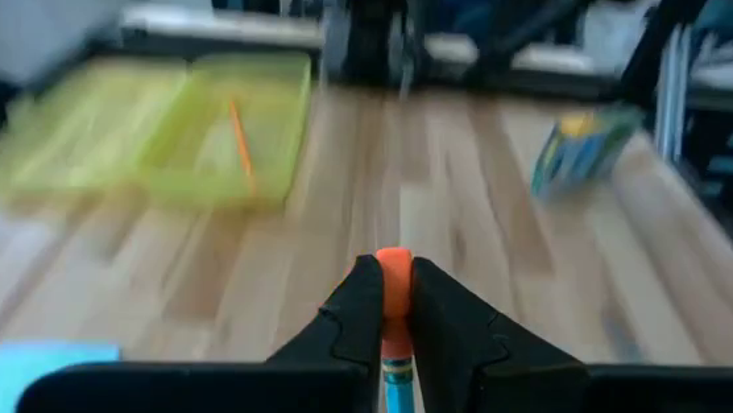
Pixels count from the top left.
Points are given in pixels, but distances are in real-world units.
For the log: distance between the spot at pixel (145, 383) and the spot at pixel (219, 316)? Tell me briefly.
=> 29.0 cm or so.
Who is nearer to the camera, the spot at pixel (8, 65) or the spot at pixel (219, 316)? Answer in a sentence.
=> The spot at pixel (219, 316) is closer to the camera.
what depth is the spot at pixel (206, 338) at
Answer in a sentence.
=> The depth is 28.9 cm.
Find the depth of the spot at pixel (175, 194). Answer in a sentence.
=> I'd estimate 36.9 cm.
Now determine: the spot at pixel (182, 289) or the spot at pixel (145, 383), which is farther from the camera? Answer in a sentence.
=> The spot at pixel (182, 289) is further away.
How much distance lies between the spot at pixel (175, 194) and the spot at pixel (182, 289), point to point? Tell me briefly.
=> Straight line: 9.4 cm.
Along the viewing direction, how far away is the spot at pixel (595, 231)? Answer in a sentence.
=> The spot at pixel (595, 231) sits about 40.0 cm away.
